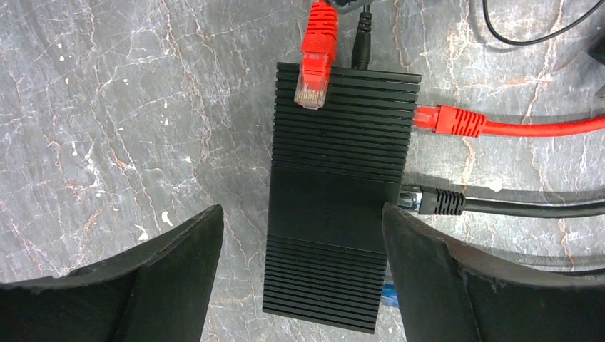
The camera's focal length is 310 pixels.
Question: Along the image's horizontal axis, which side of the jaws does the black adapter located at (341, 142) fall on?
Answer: right

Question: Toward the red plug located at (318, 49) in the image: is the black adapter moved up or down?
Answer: up

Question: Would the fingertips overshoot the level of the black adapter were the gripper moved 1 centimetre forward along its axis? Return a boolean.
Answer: false

